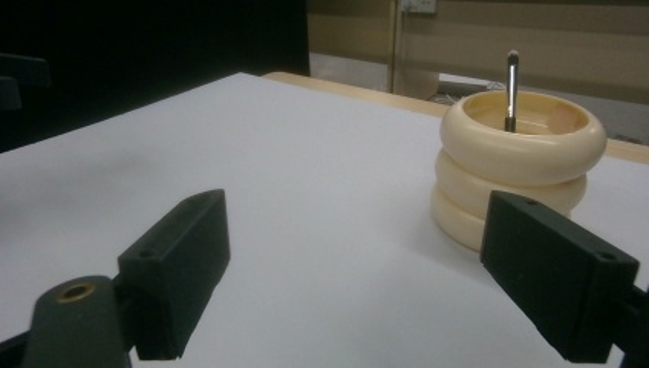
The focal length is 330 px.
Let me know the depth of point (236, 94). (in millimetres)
Around 582 millimetres.
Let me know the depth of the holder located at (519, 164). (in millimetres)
Around 200 millimetres.
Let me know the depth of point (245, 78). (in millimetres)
Around 646 millimetres.
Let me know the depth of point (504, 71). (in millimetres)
Around 1486 millimetres.
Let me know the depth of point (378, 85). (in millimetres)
Around 2493 millimetres.
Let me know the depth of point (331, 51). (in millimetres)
Around 2078 millimetres.
